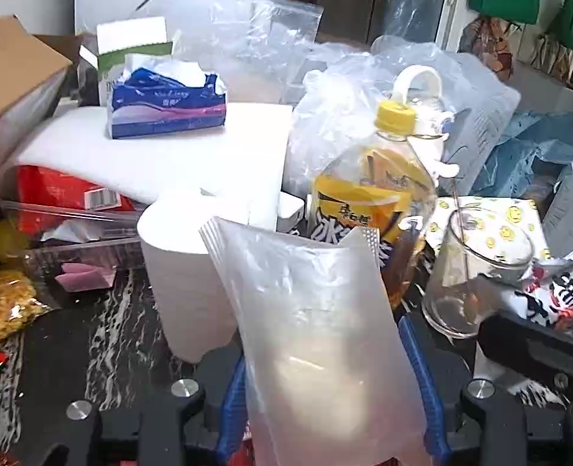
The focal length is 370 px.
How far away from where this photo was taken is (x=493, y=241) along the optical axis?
1.264ft

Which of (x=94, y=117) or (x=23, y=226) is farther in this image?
(x=94, y=117)

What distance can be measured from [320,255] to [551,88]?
2142mm

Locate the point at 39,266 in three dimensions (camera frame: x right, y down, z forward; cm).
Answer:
(-26.6, 3.6, 32.4)

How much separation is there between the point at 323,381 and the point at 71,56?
571 millimetres

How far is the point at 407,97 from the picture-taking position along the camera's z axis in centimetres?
42.2

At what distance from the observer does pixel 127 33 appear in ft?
1.621

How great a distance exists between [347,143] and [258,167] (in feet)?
0.345

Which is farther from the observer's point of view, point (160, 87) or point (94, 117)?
point (94, 117)

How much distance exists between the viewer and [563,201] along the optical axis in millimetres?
525

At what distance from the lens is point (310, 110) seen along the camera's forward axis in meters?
0.430

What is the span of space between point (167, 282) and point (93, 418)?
0.552 feet

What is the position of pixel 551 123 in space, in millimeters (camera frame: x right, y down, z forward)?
(1282, -537, 1379)

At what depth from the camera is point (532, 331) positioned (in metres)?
0.098

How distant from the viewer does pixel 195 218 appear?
0.786 ft

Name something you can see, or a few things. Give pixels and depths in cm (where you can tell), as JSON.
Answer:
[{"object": "yellow-capped tea bottle", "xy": [379, 192], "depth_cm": 25.2}, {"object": "tissue pack", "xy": [165, 103], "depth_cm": 38.7}, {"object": "clear zip bag", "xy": [325, 359]}]

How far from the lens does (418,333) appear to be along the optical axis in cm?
10.7
